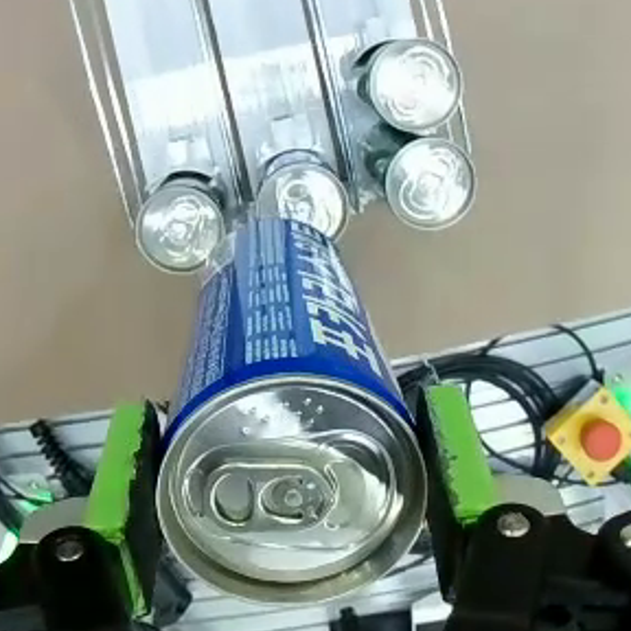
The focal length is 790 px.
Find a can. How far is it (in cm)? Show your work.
Pixel: (301, 189)
Endpoints: (264, 177), (346, 202)
Size in pixels = √((346 − 264)² + (202 − 177)²) = 86 px
Actual size ≈ 4.8 cm
Distance = focal length × actual size ÷ size in pixels = 790 × 4.8 ÷ 86 = 44.1 cm
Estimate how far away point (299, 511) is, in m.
0.131
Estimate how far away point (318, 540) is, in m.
0.132
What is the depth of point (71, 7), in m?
0.559
